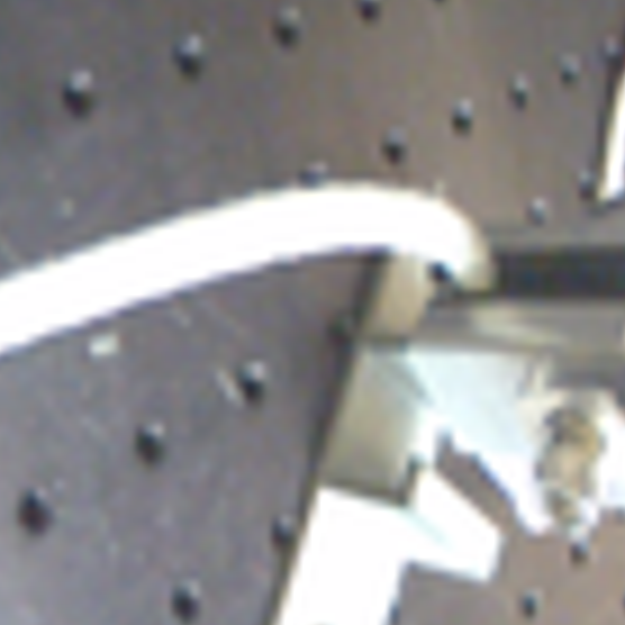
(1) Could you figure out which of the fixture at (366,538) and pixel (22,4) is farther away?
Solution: The fixture at (366,538) is the more distant one.
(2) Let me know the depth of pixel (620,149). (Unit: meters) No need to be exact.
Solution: I'd estimate 0.26 meters.
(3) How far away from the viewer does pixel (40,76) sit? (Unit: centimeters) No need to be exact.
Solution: Somewhere near 15 centimeters.
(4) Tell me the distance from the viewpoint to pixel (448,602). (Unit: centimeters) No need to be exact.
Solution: 22 centimeters or so.
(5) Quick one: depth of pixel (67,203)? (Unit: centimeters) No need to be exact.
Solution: Depth: 16 centimeters.
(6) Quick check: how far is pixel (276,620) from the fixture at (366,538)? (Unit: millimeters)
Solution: Around 25 millimeters.
